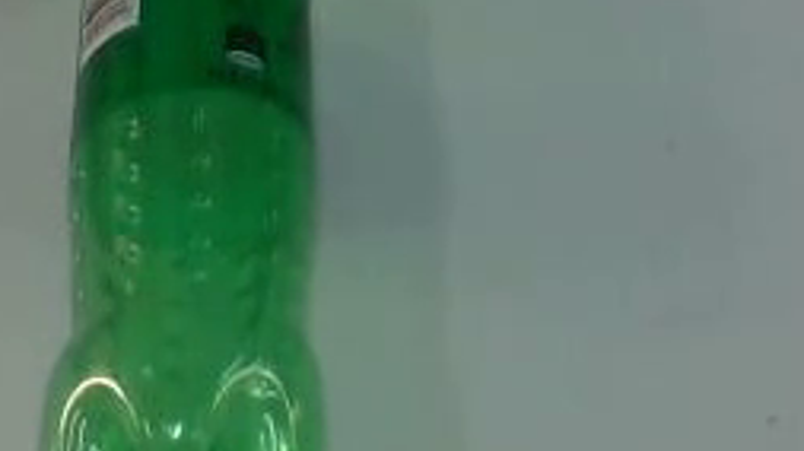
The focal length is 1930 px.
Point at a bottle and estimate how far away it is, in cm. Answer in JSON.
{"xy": [182, 417], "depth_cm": 40.7}
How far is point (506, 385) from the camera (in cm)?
47.0
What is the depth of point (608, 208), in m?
0.51
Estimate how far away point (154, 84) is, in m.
0.46
